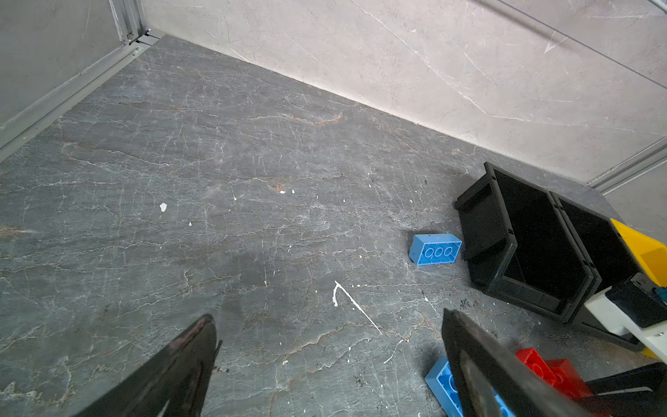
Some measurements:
### If the gripper's shell got scuffed by the blue lego at pixel x=434, y=248, which side, right or left in the camera's view, would the scuff most likely be on?
Right

### From the camera's view, to sweep the blue lego at pixel x=434, y=248 away from the gripper, do you sweep to the right?
Yes

### Is a leftward sweep from the image centre the one that risks meeting the outer black bin at pixel x=524, y=256?
No

